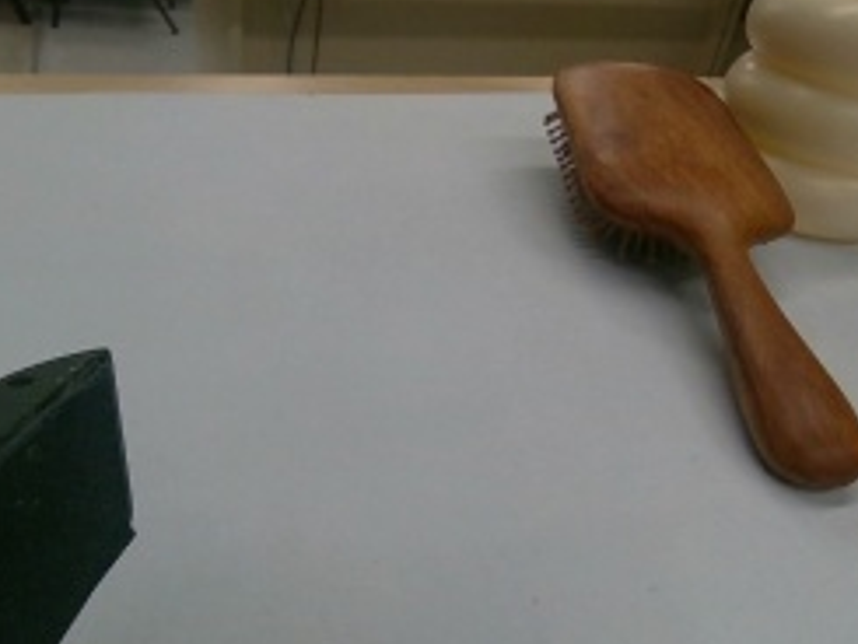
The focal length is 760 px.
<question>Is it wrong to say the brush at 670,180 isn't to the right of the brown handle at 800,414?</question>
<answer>no</answer>
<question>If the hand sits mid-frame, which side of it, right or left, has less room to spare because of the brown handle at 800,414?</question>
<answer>right</answer>
